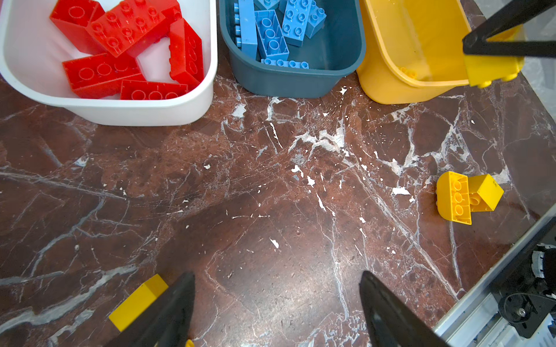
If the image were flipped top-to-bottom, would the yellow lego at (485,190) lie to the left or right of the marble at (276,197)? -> right
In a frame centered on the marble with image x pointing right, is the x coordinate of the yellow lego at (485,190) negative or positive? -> positive
